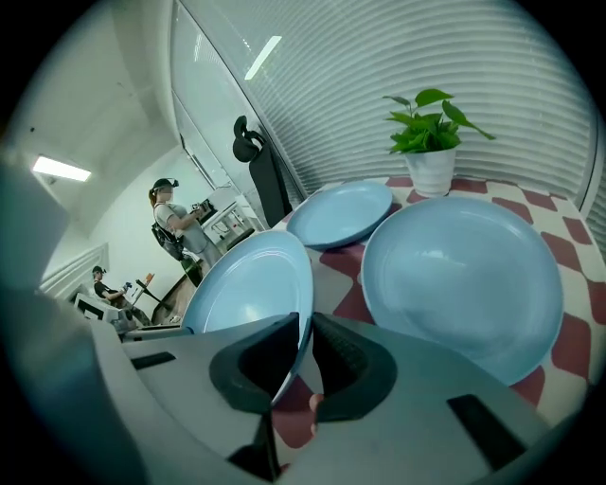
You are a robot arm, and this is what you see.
Length of the straight line joining the plate near (252, 284) and the surface at (386, 266)? Tell me briefly.
Approximately 18.6 cm.
Length of the straight line joining the surface at (360, 115) and the surface at (327, 236)? Tell me briefly.
Approximately 38.0 cm.
Length of the straight line joining the surface at (294, 174) and the surface at (313, 232)? Tell me briefly.
Approximately 53.0 cm.
